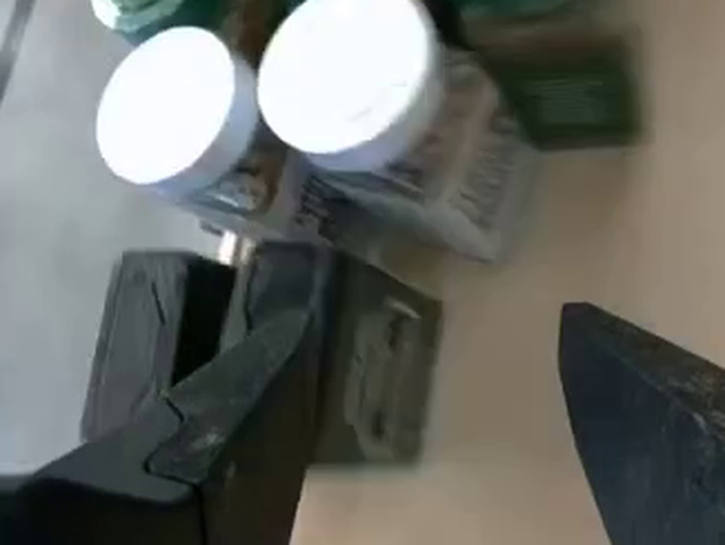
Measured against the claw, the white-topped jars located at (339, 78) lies left.
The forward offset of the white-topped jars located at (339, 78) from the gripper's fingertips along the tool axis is 6.1 centimetres.
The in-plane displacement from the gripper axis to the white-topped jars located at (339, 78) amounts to 1.8 centimetres to the left and 2.8 centimetres up.
